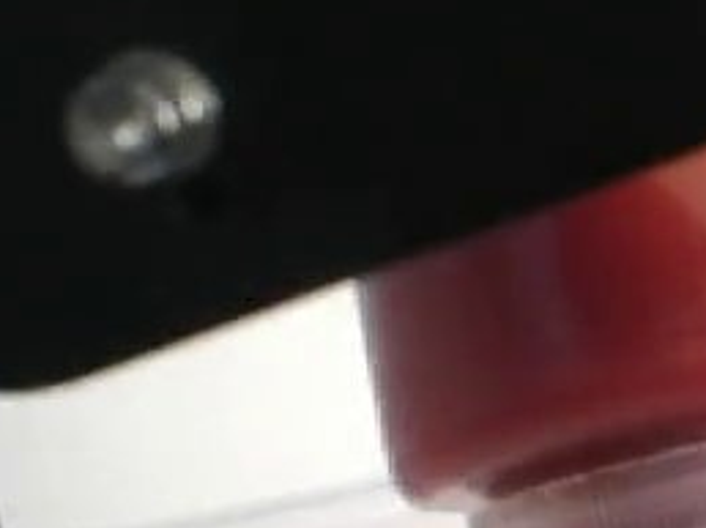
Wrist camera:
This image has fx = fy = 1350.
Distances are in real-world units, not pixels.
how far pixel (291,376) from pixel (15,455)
86 mm
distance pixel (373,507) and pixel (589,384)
269 mm
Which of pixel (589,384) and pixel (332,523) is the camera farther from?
Pixel (332,523)
